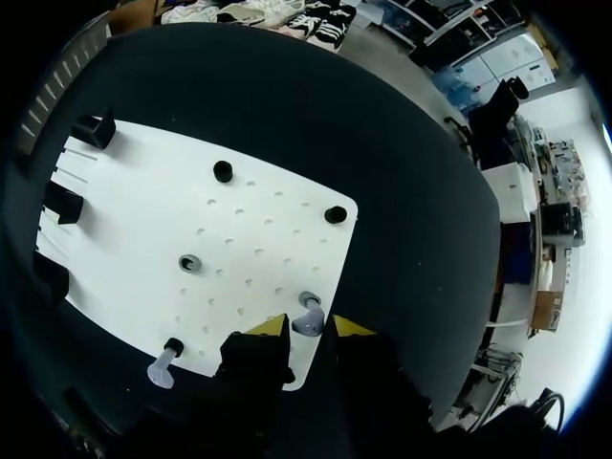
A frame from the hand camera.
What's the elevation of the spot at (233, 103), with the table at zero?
about 0.000 m
